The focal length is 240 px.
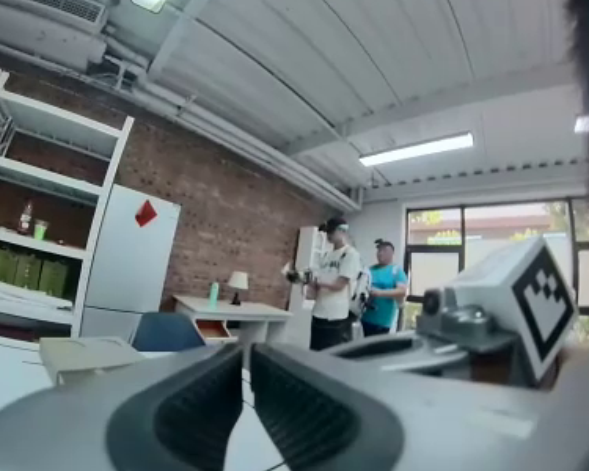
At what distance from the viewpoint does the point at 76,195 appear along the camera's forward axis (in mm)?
1338

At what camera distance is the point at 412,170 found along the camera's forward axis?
138.09 inches

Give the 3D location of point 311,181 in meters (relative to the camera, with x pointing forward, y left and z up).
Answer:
(3.343, -0.255, 0.760)

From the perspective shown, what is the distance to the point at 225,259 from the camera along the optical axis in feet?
8.695

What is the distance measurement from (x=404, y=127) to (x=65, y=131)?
127.84 inches

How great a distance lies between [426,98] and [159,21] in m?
2.444

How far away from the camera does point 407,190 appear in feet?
12.709

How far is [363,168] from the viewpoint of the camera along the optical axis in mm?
3618

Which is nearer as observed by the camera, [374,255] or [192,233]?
[192,233]

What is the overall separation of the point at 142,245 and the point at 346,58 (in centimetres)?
218.5

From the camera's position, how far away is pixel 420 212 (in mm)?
3971

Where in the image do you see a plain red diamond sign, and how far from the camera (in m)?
(143, 214), 1.408 m

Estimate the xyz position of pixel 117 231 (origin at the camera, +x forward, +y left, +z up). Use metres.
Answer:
(1.273, 1.148, 0.019)

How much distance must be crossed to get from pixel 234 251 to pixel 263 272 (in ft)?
1.782

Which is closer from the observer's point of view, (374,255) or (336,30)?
(336,30)

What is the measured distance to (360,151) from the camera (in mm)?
3130

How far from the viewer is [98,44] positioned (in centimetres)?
110.2

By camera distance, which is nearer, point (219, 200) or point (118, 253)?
point (118, 253)

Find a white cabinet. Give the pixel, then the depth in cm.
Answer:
[124,275], 131.2 cm
